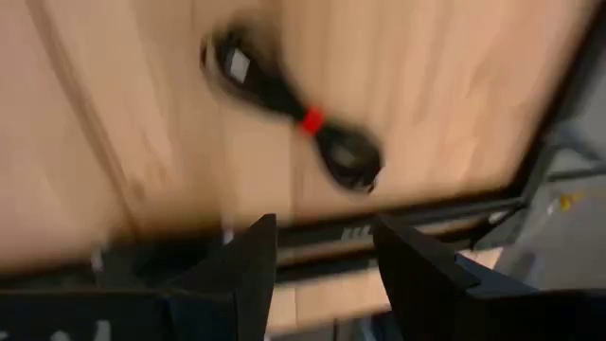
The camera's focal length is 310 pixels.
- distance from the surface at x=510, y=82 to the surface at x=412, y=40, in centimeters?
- 12.0 cm
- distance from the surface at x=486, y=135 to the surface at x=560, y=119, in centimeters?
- 7.4 cm
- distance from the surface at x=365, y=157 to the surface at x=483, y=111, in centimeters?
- 12.7 cm
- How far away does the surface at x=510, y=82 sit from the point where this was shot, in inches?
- 11.3 in
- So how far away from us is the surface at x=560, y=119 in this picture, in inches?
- 12.2 in
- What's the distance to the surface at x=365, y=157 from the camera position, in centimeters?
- 28.6 cm
